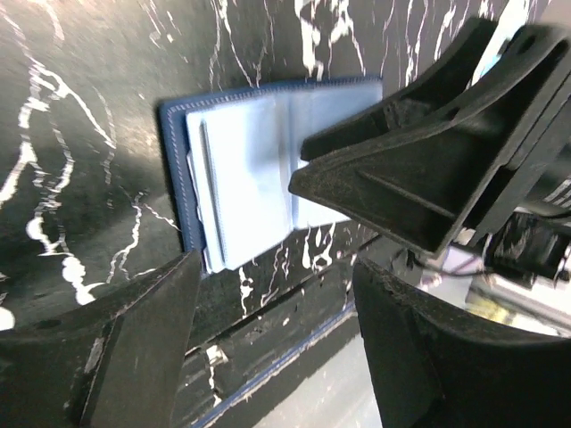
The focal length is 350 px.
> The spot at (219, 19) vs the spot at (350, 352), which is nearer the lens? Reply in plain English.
Closer: the spot at (219, 19)
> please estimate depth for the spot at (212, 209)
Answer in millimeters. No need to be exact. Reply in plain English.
About 195 millimetres.
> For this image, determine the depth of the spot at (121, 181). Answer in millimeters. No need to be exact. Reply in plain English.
165 millimetres from the camera.
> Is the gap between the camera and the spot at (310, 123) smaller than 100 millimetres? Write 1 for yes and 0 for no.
0
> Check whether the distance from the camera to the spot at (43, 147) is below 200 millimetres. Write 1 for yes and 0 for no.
1
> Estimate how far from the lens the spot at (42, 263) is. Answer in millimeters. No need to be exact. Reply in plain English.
152 millimetres or so.
